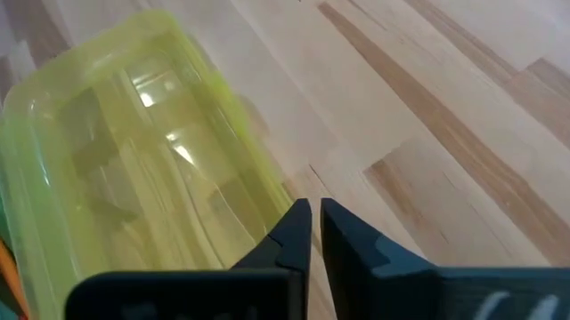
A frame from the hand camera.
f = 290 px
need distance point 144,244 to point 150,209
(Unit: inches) 0.9 inches
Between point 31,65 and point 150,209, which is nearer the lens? Point 150,209
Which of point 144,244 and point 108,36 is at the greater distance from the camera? Point 108,36
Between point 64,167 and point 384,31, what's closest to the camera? Point 384,31
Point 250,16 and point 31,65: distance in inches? 8.6 inches
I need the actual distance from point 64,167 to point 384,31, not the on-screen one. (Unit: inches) 9.9 inches
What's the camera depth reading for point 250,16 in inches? 8.4 inches
